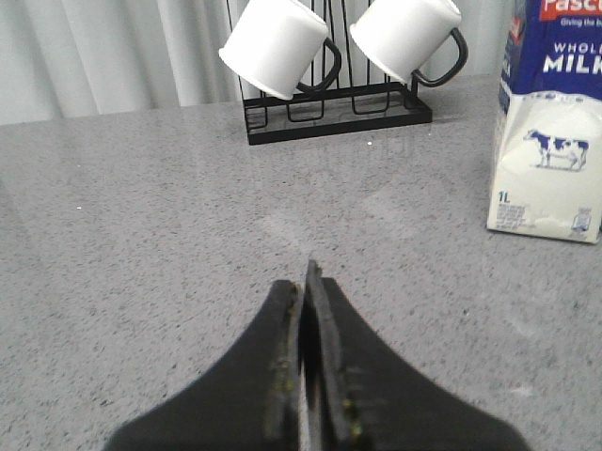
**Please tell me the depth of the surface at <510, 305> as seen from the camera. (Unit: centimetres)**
Approximately 29.9 cm.

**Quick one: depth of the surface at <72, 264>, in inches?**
Approximately 14.9 in.

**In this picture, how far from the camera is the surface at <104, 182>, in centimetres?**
Approximately 50.2 cm.

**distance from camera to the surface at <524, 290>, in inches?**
Approximately 12.2 in.

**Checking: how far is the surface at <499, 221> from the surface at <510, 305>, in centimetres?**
Approximately 8.2 cm.

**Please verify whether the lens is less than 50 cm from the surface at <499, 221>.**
Yes.

